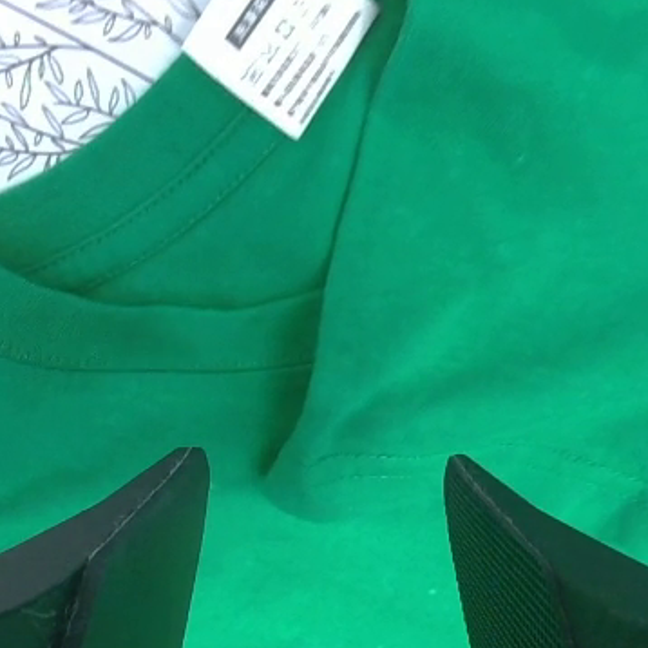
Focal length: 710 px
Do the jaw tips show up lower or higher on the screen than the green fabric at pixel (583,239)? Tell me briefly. In the image, the jaw tips appear lower than the green fabric at pixel (583,239).
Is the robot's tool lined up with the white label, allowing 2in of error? nope
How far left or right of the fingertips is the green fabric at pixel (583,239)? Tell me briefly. Just about 2.5in right.
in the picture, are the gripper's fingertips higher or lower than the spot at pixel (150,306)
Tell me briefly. In the picture, the gripper's fingertips appear lower than the spot at pixel (150,306).
